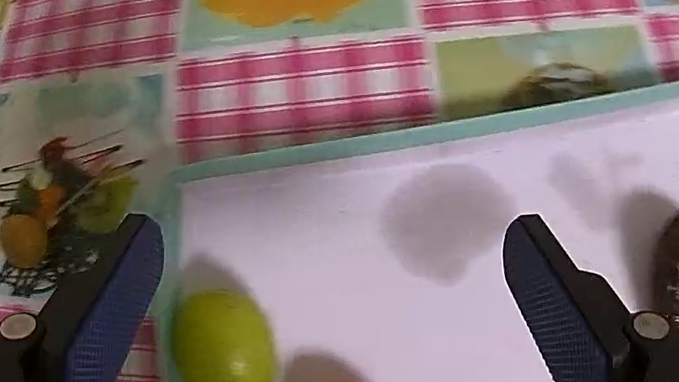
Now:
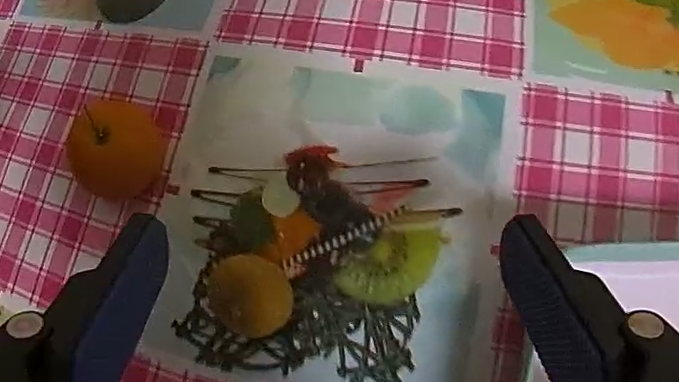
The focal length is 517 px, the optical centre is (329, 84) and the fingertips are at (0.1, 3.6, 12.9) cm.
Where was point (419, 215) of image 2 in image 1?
[118, 169]
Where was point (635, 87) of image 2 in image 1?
[266, 41]
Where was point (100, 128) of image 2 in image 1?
out of view
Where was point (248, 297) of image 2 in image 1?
[14, 239]
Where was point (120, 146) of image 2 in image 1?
out of view
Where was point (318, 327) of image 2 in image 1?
[70, 256]
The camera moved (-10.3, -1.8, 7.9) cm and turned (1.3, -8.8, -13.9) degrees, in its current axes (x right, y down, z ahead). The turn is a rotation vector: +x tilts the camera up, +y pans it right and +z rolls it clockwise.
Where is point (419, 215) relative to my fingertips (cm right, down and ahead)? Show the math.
In image 1: (118, 169)
Lens distortion: too large to triangulate
Depth ≈ 16.6 cm
Right of the camera ≈ 3.0 cm
Down from the camera ≈ 4.4 cm
Offset = (right, down, depth) - fingertips = (3.0, 4.4, 16.6) - (0.1, 3.6, 12.9) = (2.9, 0.8, 3.7) cm
Between the fingers? no
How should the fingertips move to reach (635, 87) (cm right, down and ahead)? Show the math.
In image 1: (266, 41)
Lens distortion: too large to triangulate
Depth ≈ 17.1 cm
Right of the camera ≈ 11.6 cm
Down from the camera ≈ 0.1 cm
Offset = (right, down, depth) - fingertips = (11.6, 0.1, 17.1) - (0.1, 3.6, 12.9) = (11.5, -3.5, 4.2) cm
Between the fingers? no
